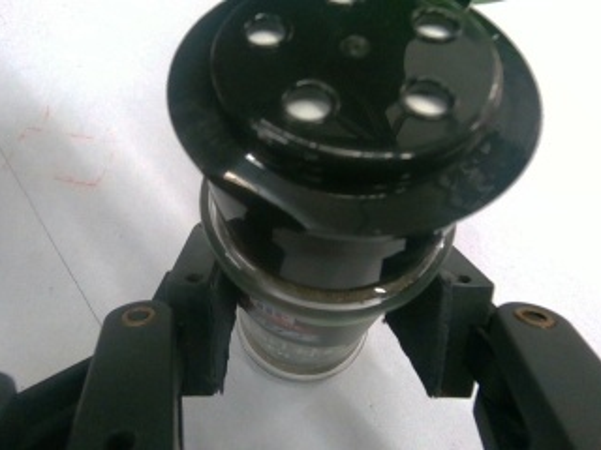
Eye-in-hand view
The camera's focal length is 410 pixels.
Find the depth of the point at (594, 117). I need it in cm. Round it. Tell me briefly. I'd estimate 19 cm.
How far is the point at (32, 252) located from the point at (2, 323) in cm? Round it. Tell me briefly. 3 cm or so.
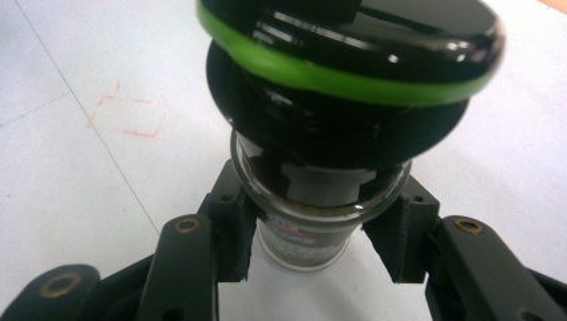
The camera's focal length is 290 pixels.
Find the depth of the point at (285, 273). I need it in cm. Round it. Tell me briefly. I'd estimate 13 cm.
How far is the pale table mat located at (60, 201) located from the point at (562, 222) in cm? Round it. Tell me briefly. 24 cm or so.
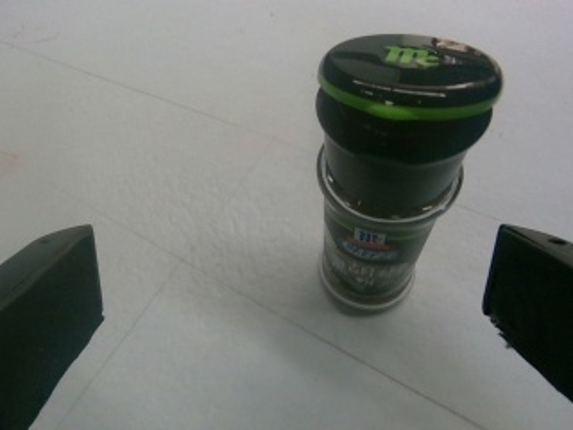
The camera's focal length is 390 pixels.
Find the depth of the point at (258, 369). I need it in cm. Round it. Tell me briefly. I'd estimate 17 cm.
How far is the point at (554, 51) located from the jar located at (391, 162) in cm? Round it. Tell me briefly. 24 cm or so.
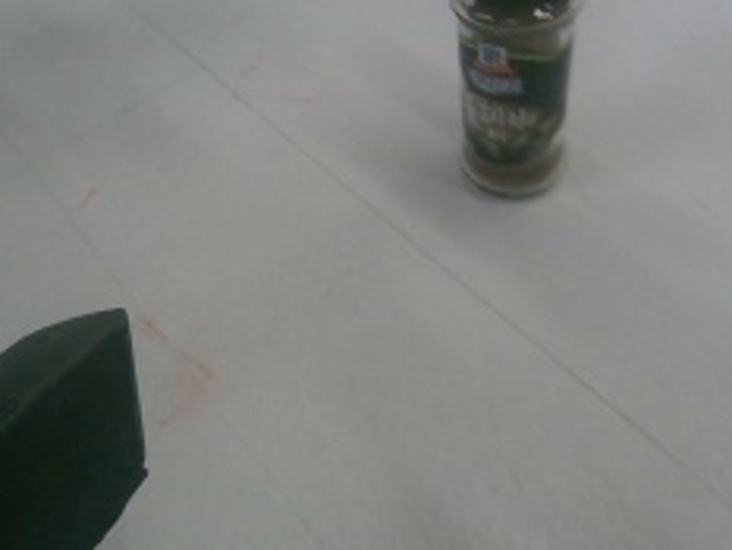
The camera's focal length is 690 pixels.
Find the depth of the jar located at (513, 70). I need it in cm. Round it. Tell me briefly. I'd estimate 21 cm.
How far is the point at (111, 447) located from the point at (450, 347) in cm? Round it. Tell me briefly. 16 cm or so.
